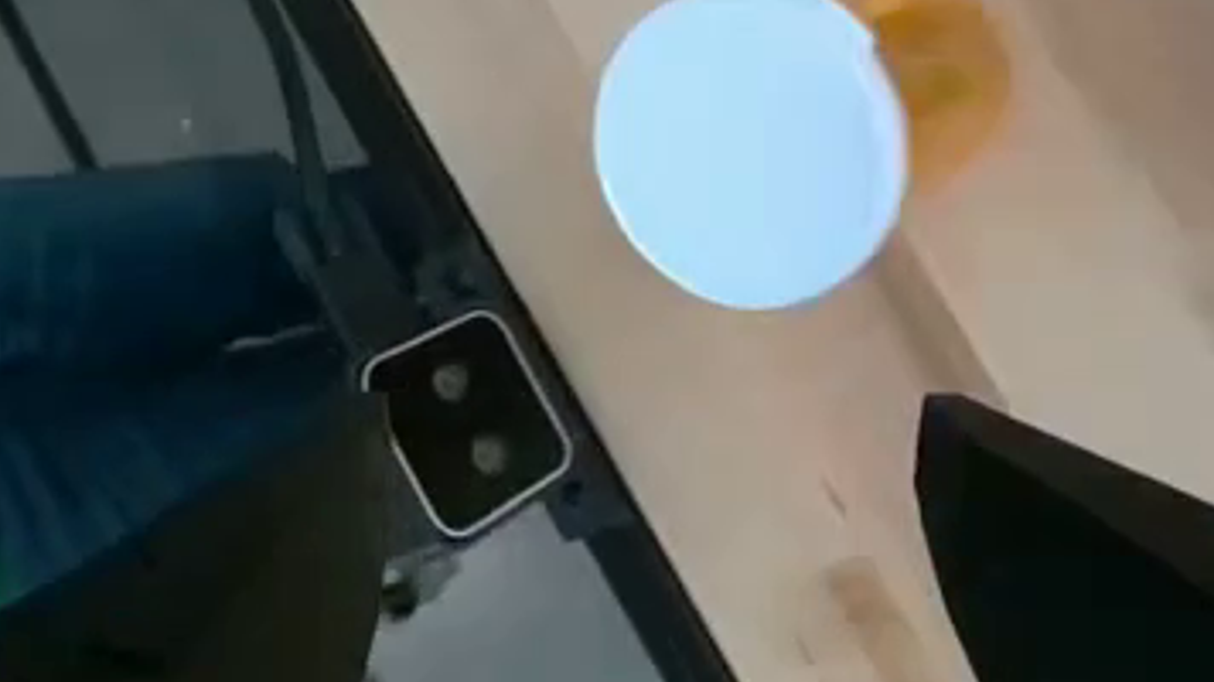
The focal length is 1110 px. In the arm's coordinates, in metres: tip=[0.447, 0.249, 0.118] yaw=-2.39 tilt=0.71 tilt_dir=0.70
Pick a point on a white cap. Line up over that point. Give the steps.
White cap: pixel (745, 127)
Going straight down, the gripper lands at: (1054, 191)
Error right in the image ≈ -0.022 m
Error up in the image ≈ 0.019 m
Image right, in the arm's axes = (cos(yaw), sin(yaw)) = (cos(-2.39), sin(-2.39)) = (-0.731, -0.683)
Image up, in the arm's axes = (-sin(yaw), cos(yaw)) = (0.683, -0.731)
Move = error right * image right + error up * image up = -0.022 * (-0.731, -0.683) + 0.019 * (0.683, -0.731) = (0.029, 0.001) m
Goal = tip + move = (0.447, 0.249) + (0.029, 0.001) = (0.476, 0.250) m
Length of the move = sqrt(0.029^2 + 0.001^2) = 0.029 m
Lined up before the move (within 0.02 m)? 0.029 >= 0.02, so no
